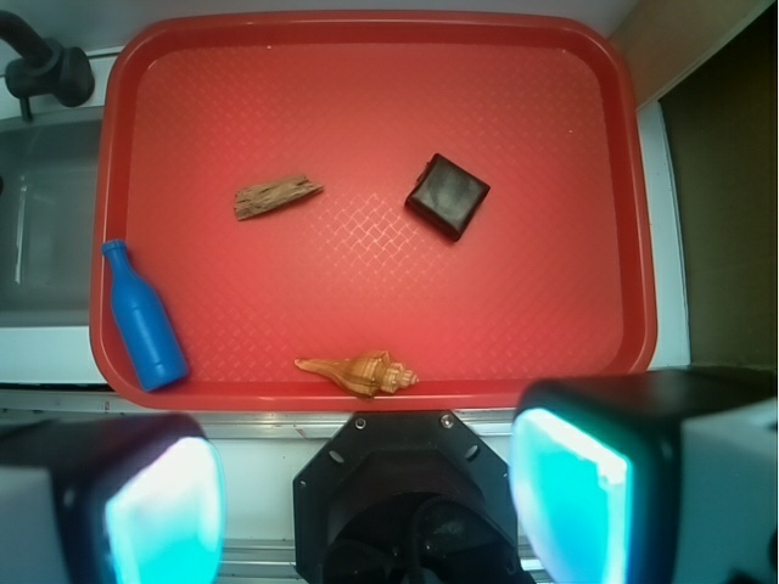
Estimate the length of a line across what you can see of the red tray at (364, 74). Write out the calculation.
Physical size ≈ 43.2 cm
Opposite edges: (95, 212), (646, 212)
Size in pixels = 646 − 95 = 551 px
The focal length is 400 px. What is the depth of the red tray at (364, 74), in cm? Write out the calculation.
Distance from the camera = focal length × physical size ÷ size in pixels = 400 × 43.2 ÷ 551 = 31.4 cm
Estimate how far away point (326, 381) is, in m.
0.30
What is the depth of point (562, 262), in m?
0.32
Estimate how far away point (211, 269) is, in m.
0.31
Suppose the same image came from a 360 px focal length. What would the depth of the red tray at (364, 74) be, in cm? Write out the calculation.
Distance from the camera = focal length × physical size ÷ size in pixels = 360 × 43.2 ÷ 551 = 28.2 cm
